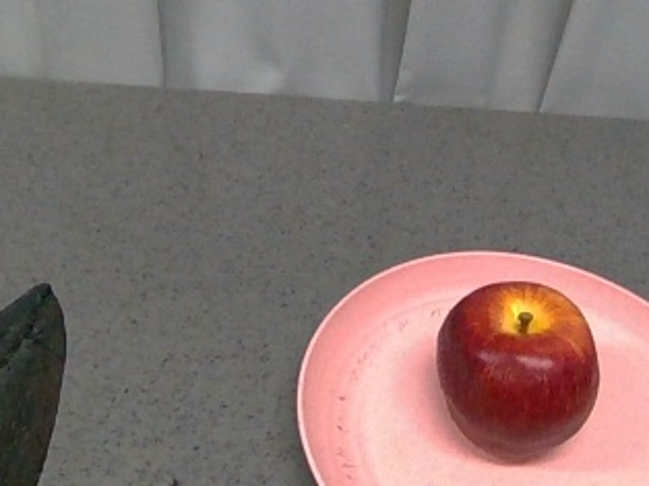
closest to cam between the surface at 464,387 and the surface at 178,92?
surface at 464,387
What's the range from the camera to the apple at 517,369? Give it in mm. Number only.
380
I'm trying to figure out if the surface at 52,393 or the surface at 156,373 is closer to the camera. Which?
surface at 52,393
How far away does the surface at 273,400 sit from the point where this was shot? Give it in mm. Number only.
450
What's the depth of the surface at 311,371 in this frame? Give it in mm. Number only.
434
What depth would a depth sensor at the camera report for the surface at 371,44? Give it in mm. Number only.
673
